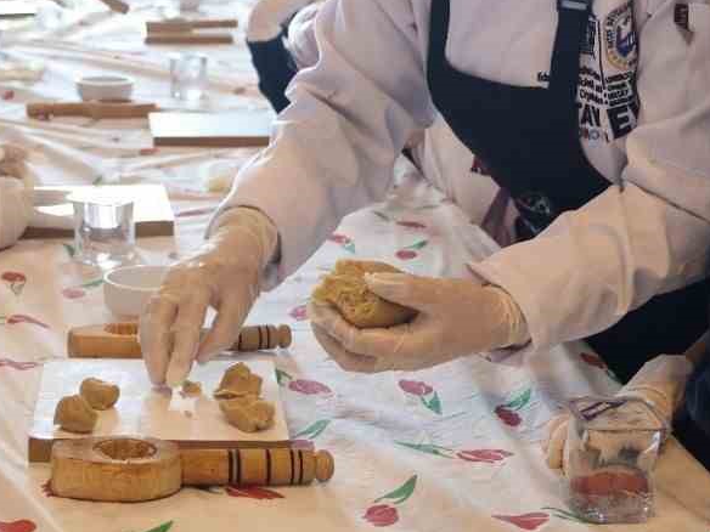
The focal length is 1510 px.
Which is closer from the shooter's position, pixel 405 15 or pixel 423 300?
pixel 423 300

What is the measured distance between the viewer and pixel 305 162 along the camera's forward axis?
5.61 feet

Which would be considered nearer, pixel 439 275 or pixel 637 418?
pixel 637 418

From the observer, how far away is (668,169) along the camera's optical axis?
150 cm

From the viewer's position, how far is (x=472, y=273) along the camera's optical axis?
145cm

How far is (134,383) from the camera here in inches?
56.8

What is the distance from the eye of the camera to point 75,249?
6.34 feet

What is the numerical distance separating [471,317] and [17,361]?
501mm

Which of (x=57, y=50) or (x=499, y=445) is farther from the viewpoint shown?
(x=57, y=50)

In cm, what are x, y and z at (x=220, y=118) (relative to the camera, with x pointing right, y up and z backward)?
(-25, 27, -277)

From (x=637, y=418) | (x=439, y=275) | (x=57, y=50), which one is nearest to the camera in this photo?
(x=637, y=418)

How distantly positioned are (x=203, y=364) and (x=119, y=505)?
0.29 metres

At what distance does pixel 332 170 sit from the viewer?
173cm

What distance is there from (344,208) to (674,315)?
0.38 m

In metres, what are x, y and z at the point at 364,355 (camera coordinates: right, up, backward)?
(0.01, -0.08, -1.35)

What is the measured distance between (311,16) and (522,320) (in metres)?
0.97

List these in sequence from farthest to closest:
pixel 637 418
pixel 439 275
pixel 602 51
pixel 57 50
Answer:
pixel 57 50
pixel 439 275
pixel 602 51
pixel 637 418

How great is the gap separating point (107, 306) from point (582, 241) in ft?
1.81

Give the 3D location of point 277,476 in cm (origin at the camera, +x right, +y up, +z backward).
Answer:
(-7, -18, -130)

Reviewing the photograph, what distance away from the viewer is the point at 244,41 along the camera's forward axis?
3771 mm

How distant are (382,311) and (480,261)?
0.50 ft

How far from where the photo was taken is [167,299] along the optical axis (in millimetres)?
1432

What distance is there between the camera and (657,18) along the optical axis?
1.51 m
